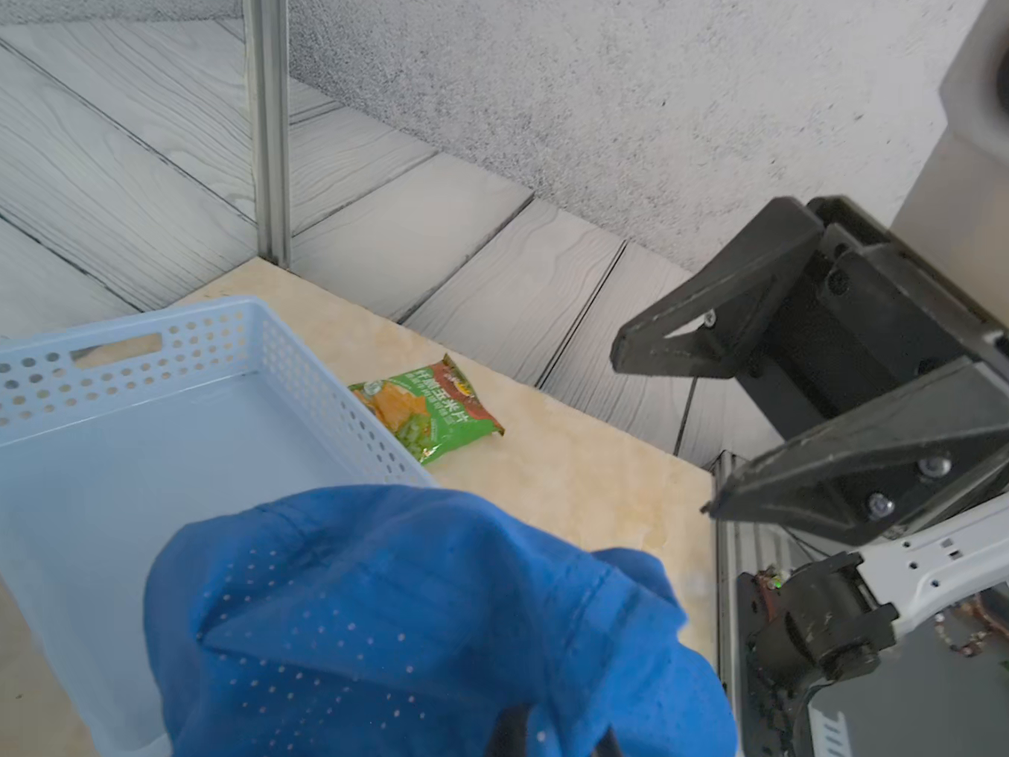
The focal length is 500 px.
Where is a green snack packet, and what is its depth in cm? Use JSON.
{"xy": [427, 405], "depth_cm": 53.9}
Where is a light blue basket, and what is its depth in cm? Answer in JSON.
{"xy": [94, 449], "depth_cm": 42.1}
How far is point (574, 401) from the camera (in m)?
0.756
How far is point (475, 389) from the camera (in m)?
0.644
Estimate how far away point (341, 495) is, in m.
0.135
